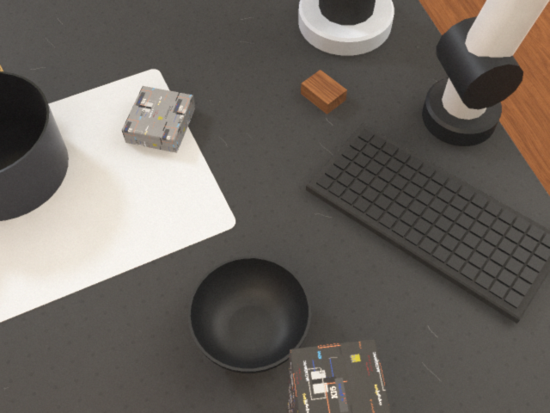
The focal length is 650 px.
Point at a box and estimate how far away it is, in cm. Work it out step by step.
Pixel: (159, 119)
Opposite edges: (152, 147), (164, 89)
Size in pixels = sqrt((164 - 152)^2 + (147 - 89)^2) = 59 px
Physical size ≈ 8.5 cm
Depth = focal length * physical size / size in pixels = 650 * 8.5 / 59 = 93.6 cm
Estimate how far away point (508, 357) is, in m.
0.728
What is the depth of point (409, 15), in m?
1.019
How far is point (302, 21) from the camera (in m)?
0.971
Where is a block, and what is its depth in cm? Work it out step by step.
Pixel: (323, 91)
Opposite edges: (308, 79), (339, 104)
Size in pixels = sqrt((339 - 308)^2 + (104 - 79)^2) = 40 px
Physical size ≈ 5.8 cm
Depth = focal length * physical size / size in pixels = 650 * 5.8 / 40 = 94.2 cm
